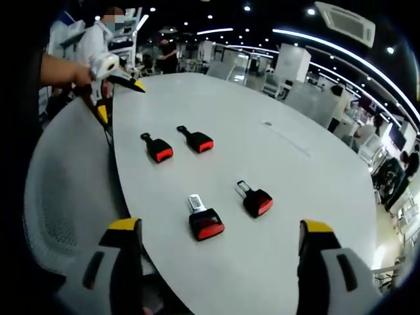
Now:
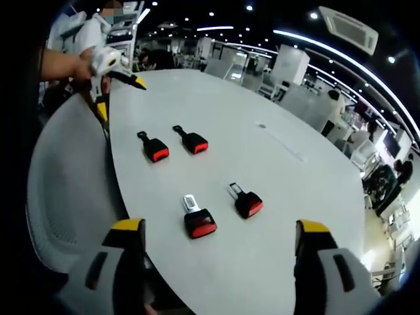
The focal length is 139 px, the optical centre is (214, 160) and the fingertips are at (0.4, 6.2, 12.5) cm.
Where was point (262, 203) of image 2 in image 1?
[272, 200]
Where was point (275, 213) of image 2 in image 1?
[285, 211]
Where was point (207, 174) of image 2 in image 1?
[212, 173]
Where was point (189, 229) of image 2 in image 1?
[195, 230]
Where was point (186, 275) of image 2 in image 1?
[192, 279]
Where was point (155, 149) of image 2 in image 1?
[159, 149]
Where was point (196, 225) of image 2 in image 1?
[201, 226]
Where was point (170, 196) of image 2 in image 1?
[175, 197]
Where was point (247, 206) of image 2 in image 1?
[256, 204]
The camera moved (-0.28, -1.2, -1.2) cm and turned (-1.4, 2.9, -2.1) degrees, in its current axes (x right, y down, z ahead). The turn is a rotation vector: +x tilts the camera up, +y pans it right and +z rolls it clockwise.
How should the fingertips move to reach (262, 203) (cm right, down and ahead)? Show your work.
In image 1: (272, 200)
Lens distortion: small
Corrected for the turn = (272, 200) rotated by (1.4, -2.9, 2.1) degrees = (262, 198)
Shift in y = 198 - 203 = -5 px, too small to triangulate
Depth ≈ 27.5 cm
Right of the camera ≈ 10.4 cm
Down from the camera ≈ 9.2 cm
From the fingertips = (right, down, depth) - fingertips = (10.4, 9.2, 27.5) - (0.4, 6.2, 12.5) = (10.0, 3.0, 15.0) cm
Between the fingers? no
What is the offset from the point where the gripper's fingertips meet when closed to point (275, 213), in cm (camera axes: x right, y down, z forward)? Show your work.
In image 1: (285, 211)
Lens distortion: too large to triangulate
Depth ≈ 28.7 cm
Right of the camera ≈ 14.3 cm
Down from the camera ≈ 12.5 cm
From the fingertips = (right, down, depth) - fingertips = (14.3, 12.5, 28.7) - (0.4, 6.2, 12.5) = (13.9, 6.3, 16.2) cm
Between the fingers? no
